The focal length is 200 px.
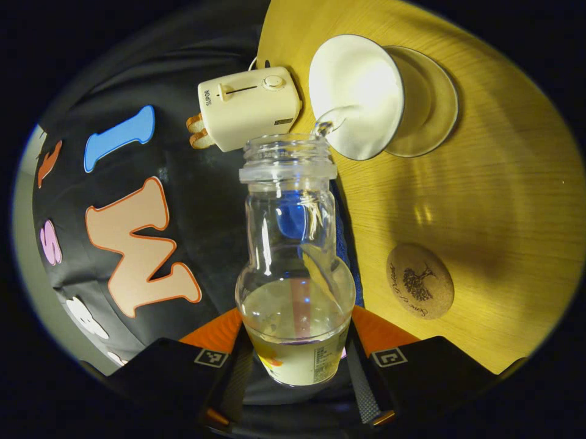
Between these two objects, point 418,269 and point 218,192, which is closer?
point 418,269

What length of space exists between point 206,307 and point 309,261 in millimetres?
502

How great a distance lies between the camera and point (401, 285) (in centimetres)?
18.1

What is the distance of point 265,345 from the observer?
8.2 cm

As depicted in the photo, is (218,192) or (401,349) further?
(218,192)

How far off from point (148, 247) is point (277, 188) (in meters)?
0.505

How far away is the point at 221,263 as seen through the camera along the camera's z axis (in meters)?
0.461

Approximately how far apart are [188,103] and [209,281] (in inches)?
22.29

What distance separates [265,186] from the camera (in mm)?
75

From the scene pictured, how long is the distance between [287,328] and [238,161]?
47.7 centimetres

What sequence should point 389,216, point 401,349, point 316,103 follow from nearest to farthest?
point 401,349
point 316,103
point 389,216

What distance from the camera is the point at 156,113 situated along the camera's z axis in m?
0.388

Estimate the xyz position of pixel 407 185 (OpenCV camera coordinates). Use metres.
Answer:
(0.088, -0.030, 0.130)

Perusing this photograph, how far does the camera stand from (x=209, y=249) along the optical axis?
456 millimetres

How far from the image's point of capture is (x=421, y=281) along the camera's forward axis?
0.478 ft

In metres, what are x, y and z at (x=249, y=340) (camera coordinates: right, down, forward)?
(-0.027, 0.083, 0.095)

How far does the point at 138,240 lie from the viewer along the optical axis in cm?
39.7

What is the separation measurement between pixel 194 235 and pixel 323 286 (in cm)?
45.3

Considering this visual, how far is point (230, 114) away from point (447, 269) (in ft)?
1.080

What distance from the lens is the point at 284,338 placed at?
0.076 meters

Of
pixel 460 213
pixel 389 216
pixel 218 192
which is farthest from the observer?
pixel 218 192

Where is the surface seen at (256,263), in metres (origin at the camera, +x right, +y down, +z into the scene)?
(-0.017, 0.022, 0.085)

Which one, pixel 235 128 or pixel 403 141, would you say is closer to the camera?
pixel 403 141
